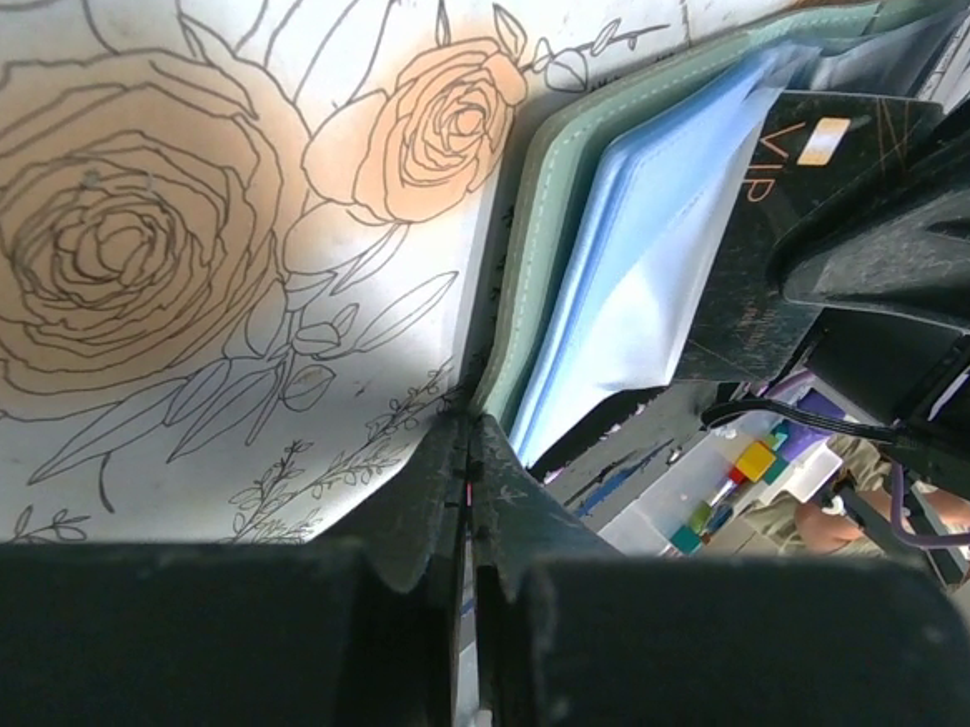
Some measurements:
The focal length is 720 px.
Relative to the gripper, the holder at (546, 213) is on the right.
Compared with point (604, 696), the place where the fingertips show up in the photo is higher.
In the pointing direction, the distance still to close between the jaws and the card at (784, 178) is 49 mm.
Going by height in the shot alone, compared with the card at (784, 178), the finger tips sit lower.
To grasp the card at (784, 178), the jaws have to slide right.
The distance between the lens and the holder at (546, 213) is 112 mm.
